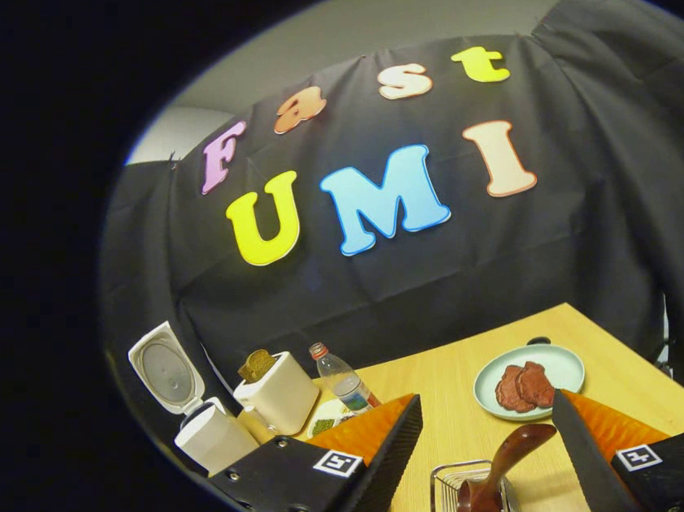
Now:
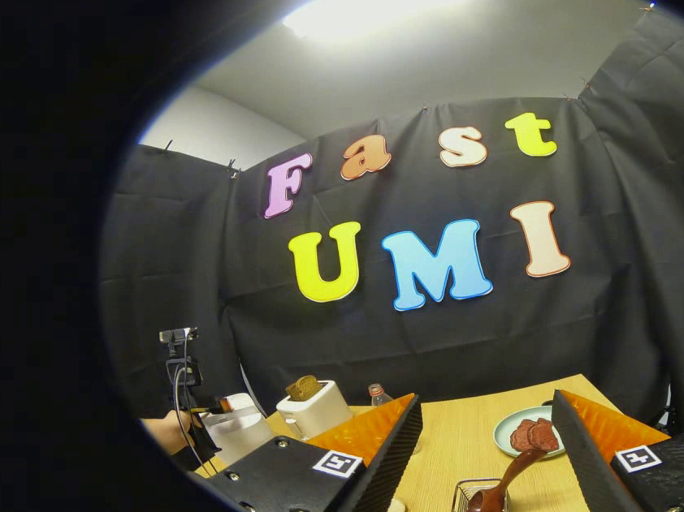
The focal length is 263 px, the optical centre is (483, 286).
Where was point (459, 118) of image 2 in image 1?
[400, 59]
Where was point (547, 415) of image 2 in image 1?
[536, 359]
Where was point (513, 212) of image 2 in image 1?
[465, 134]
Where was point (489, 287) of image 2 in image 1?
[447, 213]
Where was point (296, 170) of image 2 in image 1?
[230, 140]
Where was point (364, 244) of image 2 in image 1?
[302, 192]
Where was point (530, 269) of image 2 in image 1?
[492, 189]
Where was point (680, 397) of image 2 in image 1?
[683, 324]
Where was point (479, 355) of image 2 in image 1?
[446, 295]
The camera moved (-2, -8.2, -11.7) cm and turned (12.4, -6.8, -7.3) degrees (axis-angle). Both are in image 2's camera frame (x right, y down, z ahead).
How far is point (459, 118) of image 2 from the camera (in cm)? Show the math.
In image 1: (400, 59)
Lens distortion: too large to triangulate
Estimated depth: about 95.1 cm
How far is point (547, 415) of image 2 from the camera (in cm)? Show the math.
In image 1: (536, 359)
Lens distortion: too large to triangulate
Estimated depth: about 54.3 cm
